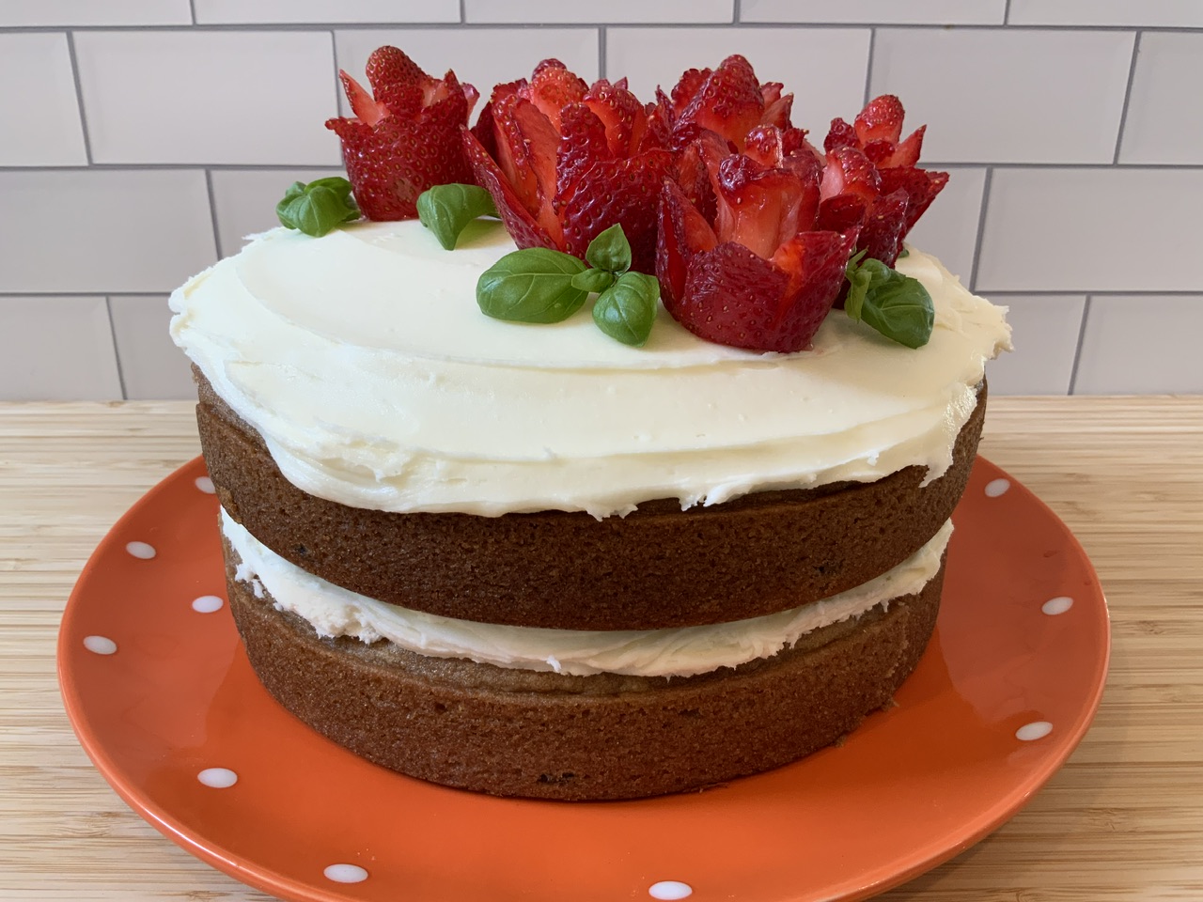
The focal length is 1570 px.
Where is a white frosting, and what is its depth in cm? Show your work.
Position in the image: (556, 390)
Edges: (177, 342), (965, 420)
Apparent size = sqrt((965 - 177)**2 + (420 - 342)**2) = 792 px
True size ~ 19.1 cm
Depth = focal length * true size / apparent size = 1570 * 19.1 / 792 = 37.9 cm
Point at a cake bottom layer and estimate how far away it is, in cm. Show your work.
Position in the image: (581, 707)
Edges: (283, 703), (889, 698)
Apparent size = sqrt((889 - 283)**2 + (703 - 698)**2) = 606 px
True size ~ 15.3 cm
Depth = focal length * true size / apparent size = 1570 * 15.3 / 606 = 39.6 cm
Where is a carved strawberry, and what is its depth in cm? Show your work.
Position in the image: (751, 247)
Edges: (753, 133), (753, 348)
Apparent size = 348 - 133 = 215 px
True size ~ 5.2 cm
Depth = focal length * true size / apparent size = 1570 * 5.2 / 215 = 38.0 cm
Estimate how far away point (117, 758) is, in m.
0.390
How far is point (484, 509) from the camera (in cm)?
35.7
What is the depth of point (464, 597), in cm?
37.5
